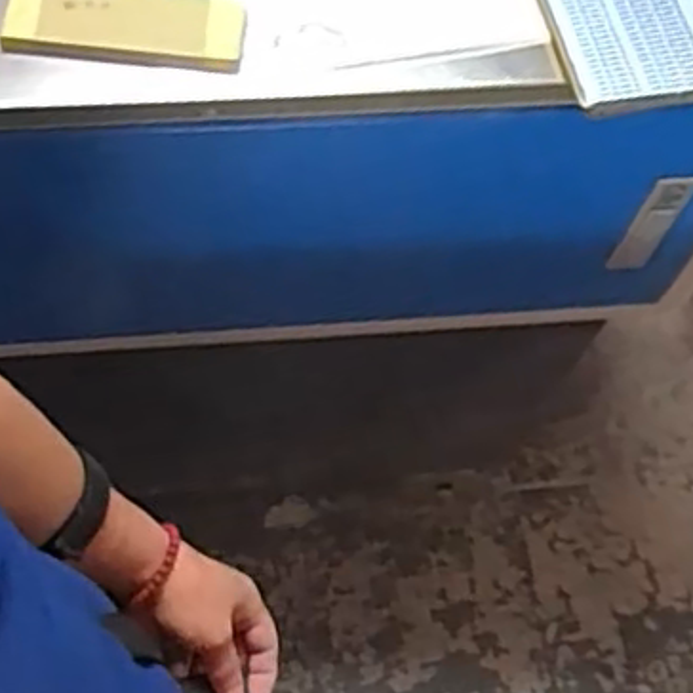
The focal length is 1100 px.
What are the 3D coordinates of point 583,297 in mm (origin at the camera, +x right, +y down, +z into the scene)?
(216, -45, 1013)

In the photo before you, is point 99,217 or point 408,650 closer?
point 99,217

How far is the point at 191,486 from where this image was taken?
141.1 centimetres

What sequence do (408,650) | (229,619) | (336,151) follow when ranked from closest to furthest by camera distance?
(229,619) < (336,151) < (408,650)

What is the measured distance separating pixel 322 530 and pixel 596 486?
40.4 centimetres

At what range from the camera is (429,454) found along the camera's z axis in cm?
137.3

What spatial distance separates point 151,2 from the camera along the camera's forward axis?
699 mm

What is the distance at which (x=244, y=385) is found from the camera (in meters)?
1.196

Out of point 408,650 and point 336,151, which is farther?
point 408,650

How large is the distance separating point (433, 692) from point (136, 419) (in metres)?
0.539

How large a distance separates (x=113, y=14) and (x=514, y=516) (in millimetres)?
1049

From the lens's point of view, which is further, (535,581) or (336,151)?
(535,581)

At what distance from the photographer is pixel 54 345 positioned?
99.2 cm

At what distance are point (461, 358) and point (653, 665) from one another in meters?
0.597

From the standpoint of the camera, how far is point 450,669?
146.4cm

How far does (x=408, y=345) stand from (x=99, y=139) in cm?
47.2

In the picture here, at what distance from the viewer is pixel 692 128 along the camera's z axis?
2.517 feet

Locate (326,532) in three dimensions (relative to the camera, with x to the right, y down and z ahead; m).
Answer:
(-0.029, 0.255, 1.545)

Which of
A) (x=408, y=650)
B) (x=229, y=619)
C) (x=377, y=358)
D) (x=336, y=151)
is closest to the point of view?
(x=229, y=619)

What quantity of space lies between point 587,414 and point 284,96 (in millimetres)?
1064

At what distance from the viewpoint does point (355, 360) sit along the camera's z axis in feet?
3.752

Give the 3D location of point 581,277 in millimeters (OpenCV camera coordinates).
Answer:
(206, -62, 972)

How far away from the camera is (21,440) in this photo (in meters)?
0.542
